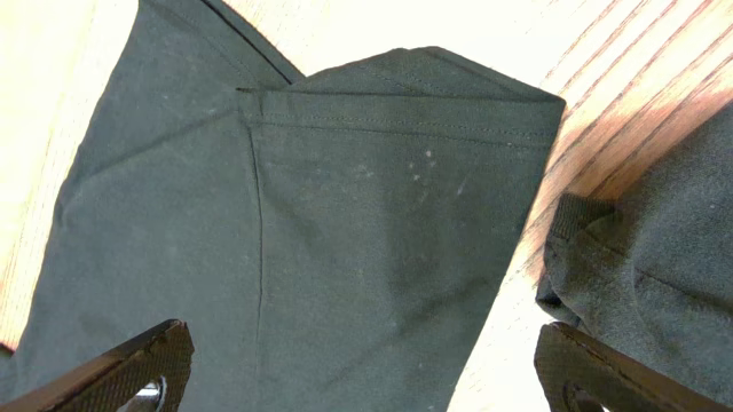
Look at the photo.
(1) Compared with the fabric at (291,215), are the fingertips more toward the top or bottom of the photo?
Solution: bottom
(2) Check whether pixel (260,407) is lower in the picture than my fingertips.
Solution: yes
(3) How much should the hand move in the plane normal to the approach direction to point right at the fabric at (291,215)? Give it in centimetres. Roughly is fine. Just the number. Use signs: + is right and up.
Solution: (-4, -3)
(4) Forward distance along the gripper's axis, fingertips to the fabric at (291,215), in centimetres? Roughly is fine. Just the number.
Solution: 13
